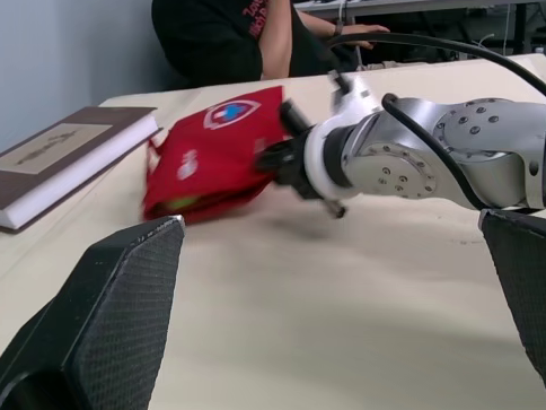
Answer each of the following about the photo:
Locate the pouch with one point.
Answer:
(209, 151)

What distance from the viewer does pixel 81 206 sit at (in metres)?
0.598

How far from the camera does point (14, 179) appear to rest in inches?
25.72

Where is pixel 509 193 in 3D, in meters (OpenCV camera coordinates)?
(0.135, -0.006, 0.245)

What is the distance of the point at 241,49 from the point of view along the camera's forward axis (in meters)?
0.941

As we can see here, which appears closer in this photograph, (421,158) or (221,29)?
(421,158)

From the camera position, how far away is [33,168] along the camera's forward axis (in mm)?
669

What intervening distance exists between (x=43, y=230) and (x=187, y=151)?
22.0 centimetres

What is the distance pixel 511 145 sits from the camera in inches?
9.11

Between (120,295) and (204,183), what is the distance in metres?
0.392

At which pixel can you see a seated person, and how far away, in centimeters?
(236,10), 94.6 centimeters

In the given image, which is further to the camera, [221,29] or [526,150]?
[221,29]

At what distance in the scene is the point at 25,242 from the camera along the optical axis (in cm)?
55.6

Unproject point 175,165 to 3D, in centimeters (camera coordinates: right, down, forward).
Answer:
(-11.0, -4.5, 50.3)

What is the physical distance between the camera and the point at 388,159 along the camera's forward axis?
11.34 inches

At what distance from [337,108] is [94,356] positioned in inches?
13.14

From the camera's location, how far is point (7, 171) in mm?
686
